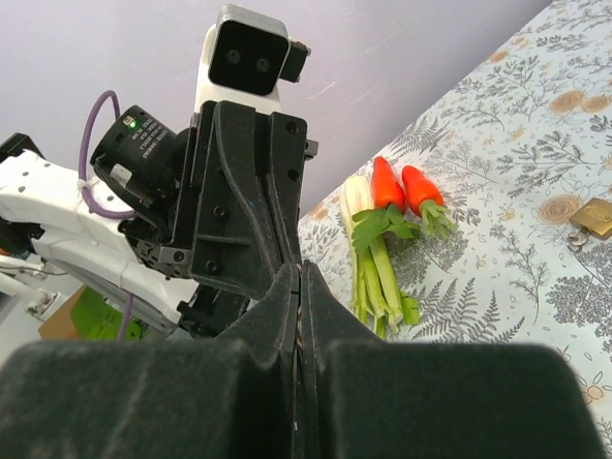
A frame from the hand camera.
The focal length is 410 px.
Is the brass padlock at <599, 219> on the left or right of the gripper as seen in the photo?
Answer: right
